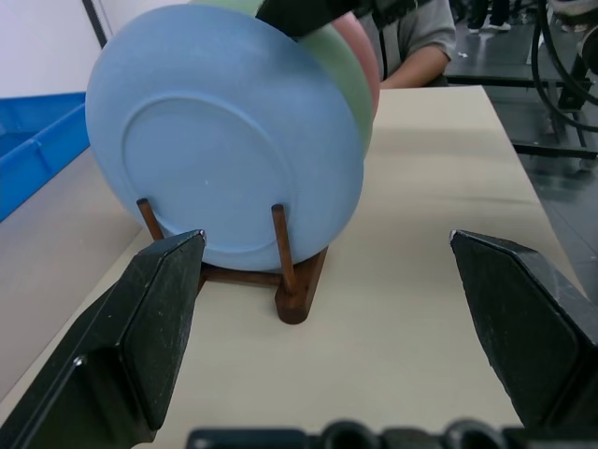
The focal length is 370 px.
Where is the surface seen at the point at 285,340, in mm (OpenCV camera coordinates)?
(-8, 78, 250)

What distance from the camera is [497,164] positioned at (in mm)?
399

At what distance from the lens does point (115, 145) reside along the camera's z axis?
0.24 metres

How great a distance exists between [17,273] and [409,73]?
0.85 metres

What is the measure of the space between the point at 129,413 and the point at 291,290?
0.20m

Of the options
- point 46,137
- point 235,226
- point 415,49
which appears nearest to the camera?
point 235,226

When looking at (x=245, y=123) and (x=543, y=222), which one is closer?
(x=245, y=123)

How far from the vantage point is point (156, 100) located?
0.20 m

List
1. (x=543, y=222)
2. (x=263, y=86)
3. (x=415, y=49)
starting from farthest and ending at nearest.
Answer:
1. (x=415, y=49)
2. (x=543, y=222)
3. (x=263, y=86)

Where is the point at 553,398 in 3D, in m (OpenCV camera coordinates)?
(0.046, 0.031, 0.065)

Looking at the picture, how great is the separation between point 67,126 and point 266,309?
1.362 ft

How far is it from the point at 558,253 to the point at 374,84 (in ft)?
0.64

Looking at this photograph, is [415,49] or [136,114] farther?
[415,49]

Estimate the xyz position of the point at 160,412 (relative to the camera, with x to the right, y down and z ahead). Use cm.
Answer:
(-2.6, 3.6, 7.0)

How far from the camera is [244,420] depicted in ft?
0.69

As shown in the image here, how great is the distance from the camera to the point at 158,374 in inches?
2.72

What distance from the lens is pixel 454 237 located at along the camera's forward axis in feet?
0.33

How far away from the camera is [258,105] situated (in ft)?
0.63

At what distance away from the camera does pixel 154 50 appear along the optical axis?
192 millimetres

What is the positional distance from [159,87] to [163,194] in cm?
7.6

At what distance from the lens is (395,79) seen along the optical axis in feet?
2.84

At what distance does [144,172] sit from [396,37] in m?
0.86
